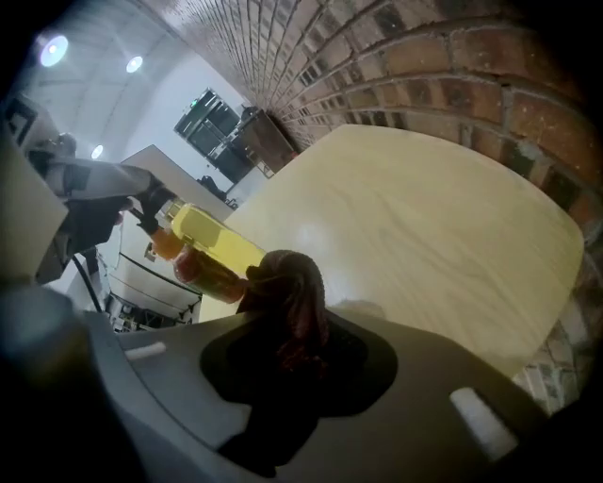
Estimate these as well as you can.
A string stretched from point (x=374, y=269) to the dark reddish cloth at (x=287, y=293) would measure 9 cm.
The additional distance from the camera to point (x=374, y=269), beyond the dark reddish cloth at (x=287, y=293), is 4 cm.
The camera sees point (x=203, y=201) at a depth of 163 cm.
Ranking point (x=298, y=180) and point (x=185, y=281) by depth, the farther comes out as point (x=298, y=180).
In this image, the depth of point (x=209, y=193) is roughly 178 cm.
